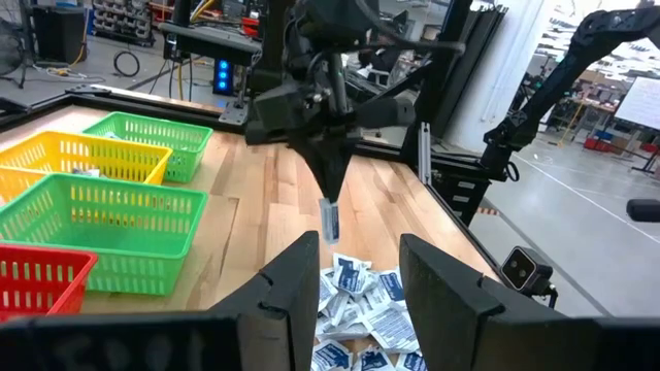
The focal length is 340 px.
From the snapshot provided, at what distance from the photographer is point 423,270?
0.085 metres

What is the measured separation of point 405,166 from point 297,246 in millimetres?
838

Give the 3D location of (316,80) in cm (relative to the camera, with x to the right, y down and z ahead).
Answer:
(-1.5, -9.7, 29.8)

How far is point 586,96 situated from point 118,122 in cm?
495.0

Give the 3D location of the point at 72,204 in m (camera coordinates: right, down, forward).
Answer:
(-0.323, 0.019, 0.410)

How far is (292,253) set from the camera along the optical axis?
8.9 centimetres

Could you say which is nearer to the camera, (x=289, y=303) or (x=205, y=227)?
(x=289, y=303)

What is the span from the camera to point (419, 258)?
88 millimetres

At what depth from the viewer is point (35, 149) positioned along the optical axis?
1.576 ft

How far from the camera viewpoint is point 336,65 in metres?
0.295

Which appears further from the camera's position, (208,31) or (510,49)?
(510,49)

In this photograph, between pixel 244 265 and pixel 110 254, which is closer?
pixel 110 254

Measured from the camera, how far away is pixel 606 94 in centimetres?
393.4

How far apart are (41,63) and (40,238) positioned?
13.515 ft

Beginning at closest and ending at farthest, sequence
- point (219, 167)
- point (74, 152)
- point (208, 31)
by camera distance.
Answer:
point (74, 152) → point (219, 167) → point (208, 31)

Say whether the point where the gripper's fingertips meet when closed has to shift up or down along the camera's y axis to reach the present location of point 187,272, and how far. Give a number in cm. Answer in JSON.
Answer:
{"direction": "down", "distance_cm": 8.1}

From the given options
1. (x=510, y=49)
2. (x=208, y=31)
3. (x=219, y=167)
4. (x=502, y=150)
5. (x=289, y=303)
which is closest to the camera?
(x=289, y=303)

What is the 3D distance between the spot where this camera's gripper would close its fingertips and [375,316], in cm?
28.9

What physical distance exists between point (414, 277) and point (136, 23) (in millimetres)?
5095

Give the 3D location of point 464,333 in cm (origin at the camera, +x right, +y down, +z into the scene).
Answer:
(2.6, 2.8, 6.6)

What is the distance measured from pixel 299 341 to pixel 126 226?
0.446 meters

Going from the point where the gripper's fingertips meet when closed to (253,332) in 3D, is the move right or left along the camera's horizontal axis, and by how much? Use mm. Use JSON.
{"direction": "left", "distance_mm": 20}

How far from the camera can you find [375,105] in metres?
0.289

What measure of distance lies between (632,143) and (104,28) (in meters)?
6.723

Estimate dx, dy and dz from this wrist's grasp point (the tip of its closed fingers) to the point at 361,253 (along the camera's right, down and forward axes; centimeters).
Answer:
(3.3, 7.7, 39.9)

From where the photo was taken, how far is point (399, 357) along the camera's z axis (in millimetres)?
340

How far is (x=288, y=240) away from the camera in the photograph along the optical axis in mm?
500
